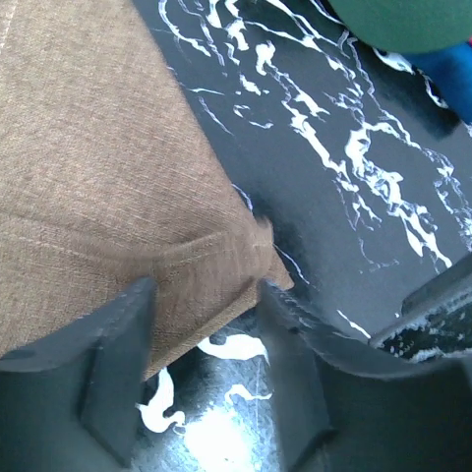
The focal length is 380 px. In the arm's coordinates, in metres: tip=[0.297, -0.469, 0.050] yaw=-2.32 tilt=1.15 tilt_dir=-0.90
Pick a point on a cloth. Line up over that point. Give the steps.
Cloth: pixel (463, 78)
Going straight down, the gripper lands at: (194, 293)
Error right in the picture ≈ 0.175 m
Error up in the picture ≈ 0.146 m
Picture right, in the arm's axes = (cos(yaw), sin(yaw)) = (cos(-2.32), sin(-2.32)) = (-0.681, -0.732)
Picture up, in the arm's axes = (-sin(yaw), cos(yaw)) = (0.732, -0.681)
Move = error right * picture right + error up * picture up = 0.175 * (-0.681, -0.732) + 0.146 * (0.732, -0.681) = (-0.012, -0.228) m
Goal = tip + move = (0.297, -0.469) + (-0.012, -0.228) = (0.285, -0.697) m
Distance to move = sqrt((-0.012)^2 + (-0.228)^2) = 0.228 m
Already lined up (within 0.02 m)? 0.228 >= 0.02, so no
